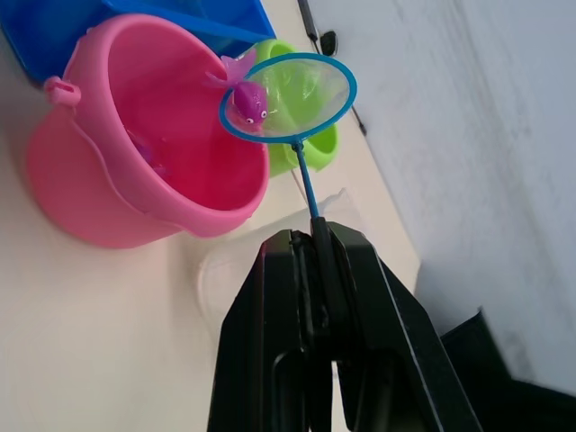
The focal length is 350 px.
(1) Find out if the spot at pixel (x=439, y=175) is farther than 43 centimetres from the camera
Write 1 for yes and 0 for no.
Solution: 1
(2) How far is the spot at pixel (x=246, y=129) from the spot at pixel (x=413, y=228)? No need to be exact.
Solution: 71 centimetres
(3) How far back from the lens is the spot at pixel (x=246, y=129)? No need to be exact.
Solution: 19 centimetres
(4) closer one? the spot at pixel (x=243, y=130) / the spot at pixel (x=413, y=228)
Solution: the spot at pixel (x=243, y=130)
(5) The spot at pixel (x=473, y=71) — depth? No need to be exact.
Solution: 68 centimetres
